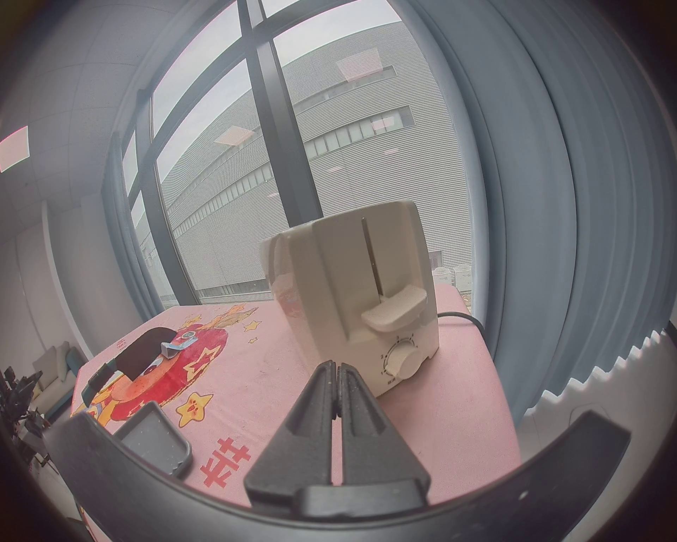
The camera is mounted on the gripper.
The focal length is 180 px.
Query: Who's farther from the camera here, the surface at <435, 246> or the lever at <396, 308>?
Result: The surface at <435, 246>
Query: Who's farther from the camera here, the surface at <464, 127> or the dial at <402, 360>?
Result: The surface at <464, 127>
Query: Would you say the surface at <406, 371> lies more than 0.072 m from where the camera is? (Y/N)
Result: Y
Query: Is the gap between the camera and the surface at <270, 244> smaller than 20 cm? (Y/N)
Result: Y
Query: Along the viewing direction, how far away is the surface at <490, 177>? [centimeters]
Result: 30.6 cm
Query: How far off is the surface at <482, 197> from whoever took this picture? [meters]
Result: 0.329 m
